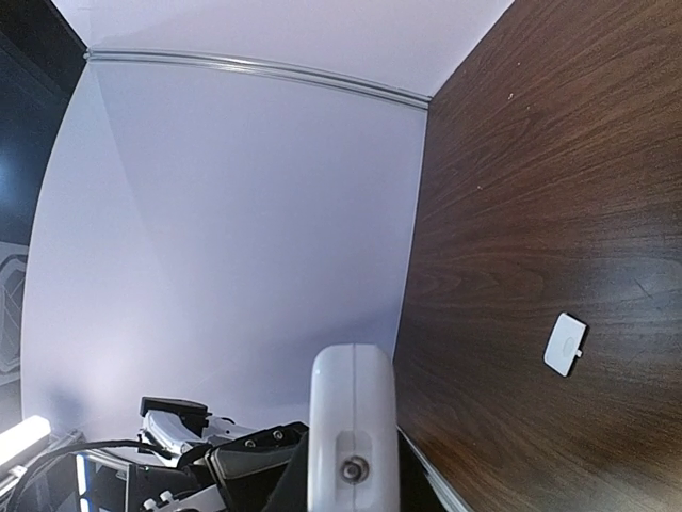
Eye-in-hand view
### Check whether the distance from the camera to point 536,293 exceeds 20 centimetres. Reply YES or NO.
YES

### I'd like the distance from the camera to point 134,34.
Roughly 67.0 centimetres

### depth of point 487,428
Roughly 35.7 centimetres

